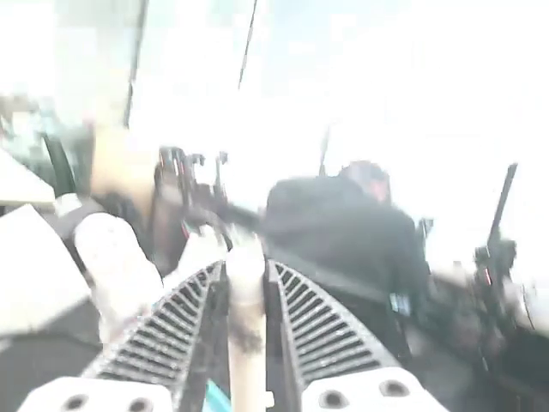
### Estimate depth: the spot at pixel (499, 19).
1.58 meters

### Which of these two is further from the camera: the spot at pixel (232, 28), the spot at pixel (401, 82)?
the spot at pixel (232, 28)

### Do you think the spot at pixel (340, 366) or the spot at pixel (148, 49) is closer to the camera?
the spot at pixel (340, 366)

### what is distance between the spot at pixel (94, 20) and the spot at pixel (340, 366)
2.90 meters

